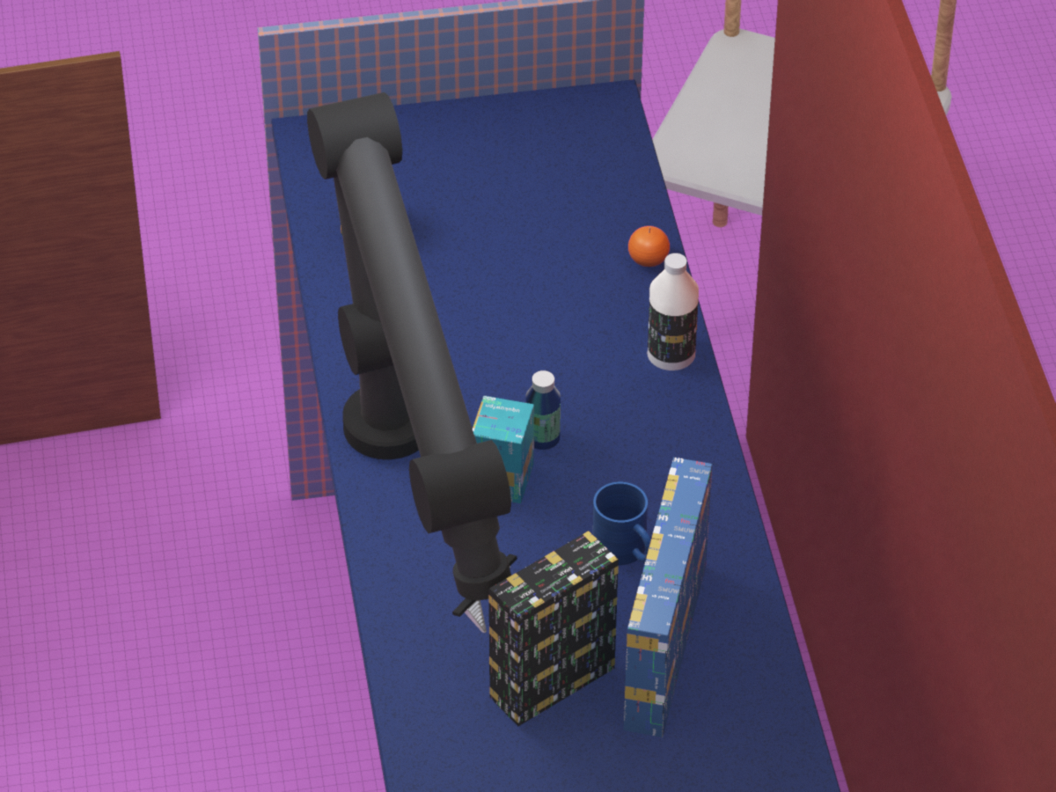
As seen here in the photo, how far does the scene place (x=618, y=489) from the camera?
14.757ft

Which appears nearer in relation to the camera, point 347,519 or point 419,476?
point 419,476

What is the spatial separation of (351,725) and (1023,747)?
1516mm

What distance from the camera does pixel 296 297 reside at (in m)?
5.407

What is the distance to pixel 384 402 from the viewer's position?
15.044ft

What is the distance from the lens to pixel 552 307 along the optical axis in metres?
4.843

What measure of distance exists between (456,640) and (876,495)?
777 millimetres

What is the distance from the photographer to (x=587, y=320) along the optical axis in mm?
4825

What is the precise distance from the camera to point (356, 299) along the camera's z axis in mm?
4493

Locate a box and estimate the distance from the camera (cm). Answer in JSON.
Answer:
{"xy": [509, 438], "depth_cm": 449.8}

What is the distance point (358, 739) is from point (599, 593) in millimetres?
1246

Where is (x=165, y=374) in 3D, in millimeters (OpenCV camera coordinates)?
(-645, -38, 5960)

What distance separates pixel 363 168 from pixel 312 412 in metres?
1.303

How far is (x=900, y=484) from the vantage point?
4.707 meters

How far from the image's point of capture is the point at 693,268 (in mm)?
6151

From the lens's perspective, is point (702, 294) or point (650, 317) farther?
point (702, 294)

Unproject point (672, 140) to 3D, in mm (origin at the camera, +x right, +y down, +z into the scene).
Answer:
(246, -435, 5707)

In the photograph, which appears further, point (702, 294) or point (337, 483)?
point (702, 294)
